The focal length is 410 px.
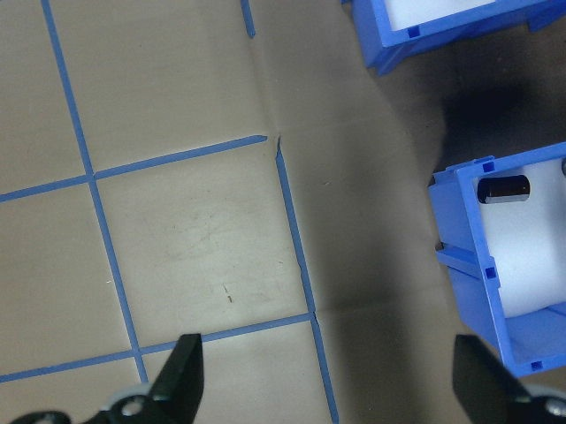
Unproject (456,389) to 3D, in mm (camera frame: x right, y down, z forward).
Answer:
(57, 60, 137)

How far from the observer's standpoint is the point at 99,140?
0.51 meters

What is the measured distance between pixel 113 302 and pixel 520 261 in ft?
1.66

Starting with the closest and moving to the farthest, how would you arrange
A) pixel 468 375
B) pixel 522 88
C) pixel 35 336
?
pixel 468 375 < pixel 522 88 < pixel 35 336

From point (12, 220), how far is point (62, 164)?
3.90 inches

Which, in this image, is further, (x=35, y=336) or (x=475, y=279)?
(x=35, y=336)

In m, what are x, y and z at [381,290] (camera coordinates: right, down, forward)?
(0.121, 0.099, 0.520)

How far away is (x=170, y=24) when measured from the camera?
493mm

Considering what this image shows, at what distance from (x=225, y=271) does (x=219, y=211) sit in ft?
0.26

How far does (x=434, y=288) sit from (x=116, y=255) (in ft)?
1.34

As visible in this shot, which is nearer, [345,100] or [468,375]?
[468,375]

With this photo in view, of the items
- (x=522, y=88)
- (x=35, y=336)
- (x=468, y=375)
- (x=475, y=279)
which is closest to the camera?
(x=468, y=375)

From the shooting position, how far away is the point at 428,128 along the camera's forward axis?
49.8 cm

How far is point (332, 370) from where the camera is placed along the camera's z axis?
534 mm

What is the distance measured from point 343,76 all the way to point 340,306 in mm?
288

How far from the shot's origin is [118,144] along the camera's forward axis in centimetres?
51.1

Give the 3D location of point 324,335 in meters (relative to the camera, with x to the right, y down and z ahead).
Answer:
(0.048, 0.159, 0.529)

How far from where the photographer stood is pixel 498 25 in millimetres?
450

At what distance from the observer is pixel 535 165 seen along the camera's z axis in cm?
47.2

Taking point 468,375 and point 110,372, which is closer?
point 468,375

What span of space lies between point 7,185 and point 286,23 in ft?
1.33

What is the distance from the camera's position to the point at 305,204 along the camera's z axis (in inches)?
20.16

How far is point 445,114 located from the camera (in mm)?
495
